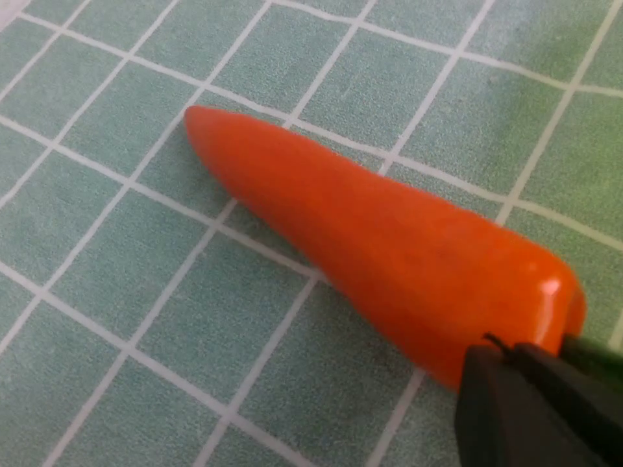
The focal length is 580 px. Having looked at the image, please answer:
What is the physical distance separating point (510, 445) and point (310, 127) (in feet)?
0.429

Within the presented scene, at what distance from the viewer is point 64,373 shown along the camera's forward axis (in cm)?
17.3

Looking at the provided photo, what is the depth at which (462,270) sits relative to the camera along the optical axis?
0.129 metres

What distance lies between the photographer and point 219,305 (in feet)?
0.562

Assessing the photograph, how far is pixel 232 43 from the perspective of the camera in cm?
21.8

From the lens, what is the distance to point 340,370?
15.6cm

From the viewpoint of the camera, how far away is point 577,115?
17.7 centimetres

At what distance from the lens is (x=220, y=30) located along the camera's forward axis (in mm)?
222

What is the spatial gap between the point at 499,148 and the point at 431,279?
0.064 metres

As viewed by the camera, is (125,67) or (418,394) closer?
(418,394)

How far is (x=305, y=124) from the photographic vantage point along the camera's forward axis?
194mm

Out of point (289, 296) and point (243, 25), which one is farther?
point (243, 25)

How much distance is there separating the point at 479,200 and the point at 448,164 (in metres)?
0.015

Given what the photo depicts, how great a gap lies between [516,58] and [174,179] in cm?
11.7

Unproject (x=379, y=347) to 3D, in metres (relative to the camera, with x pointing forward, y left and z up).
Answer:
(0.157, -0.018, -0.030)

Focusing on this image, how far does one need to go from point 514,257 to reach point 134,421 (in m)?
0.109

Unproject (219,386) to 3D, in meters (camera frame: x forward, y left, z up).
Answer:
(0.160, 0.025, -0.042)

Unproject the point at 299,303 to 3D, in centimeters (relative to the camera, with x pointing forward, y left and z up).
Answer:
(16.6, 0.3, -2.0)

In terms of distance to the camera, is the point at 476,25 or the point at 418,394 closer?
the point at 418,394

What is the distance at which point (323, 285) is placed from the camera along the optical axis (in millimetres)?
168
